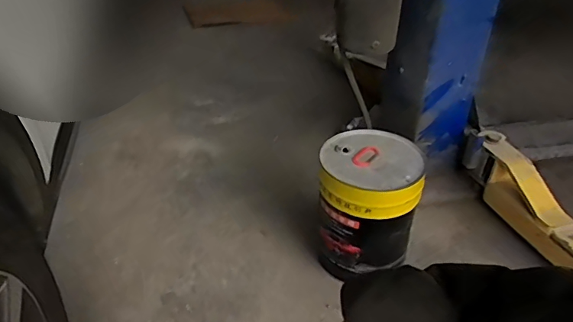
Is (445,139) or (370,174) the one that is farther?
(445,139)

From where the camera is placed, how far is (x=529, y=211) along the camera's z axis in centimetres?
129.7

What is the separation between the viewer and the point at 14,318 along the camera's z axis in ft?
2.19

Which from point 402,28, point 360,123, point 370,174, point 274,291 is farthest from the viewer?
point 360,123

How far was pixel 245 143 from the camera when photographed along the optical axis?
71.79 inches

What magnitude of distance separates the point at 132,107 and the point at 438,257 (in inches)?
52.70

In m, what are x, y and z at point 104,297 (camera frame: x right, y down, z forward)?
(-0.465, 0.348, 1.152)

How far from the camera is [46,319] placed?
792 mm

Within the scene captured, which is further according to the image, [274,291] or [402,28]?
[402,28]

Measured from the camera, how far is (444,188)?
1.46m

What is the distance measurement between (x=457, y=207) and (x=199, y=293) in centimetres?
83.4

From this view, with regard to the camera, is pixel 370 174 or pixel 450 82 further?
pixel 450 82

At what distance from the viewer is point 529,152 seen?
63.36 inches

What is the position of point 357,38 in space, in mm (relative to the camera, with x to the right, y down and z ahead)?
(204, -353, 1300)

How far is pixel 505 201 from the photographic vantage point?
1369 millimetres

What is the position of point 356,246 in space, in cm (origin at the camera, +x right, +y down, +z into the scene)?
(17.4, 21.4, 112.4)

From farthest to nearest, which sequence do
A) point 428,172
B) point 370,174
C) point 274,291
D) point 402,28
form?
1. point 428,172
2. point 402,28
3. point 274,291
4. point 370,174

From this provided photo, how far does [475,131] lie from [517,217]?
0.972 ft

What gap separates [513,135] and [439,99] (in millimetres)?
678

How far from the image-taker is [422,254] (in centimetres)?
133.9

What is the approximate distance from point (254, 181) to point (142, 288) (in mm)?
522

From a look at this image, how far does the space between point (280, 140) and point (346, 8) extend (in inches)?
24.98

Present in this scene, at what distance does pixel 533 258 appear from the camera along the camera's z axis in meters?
1.29
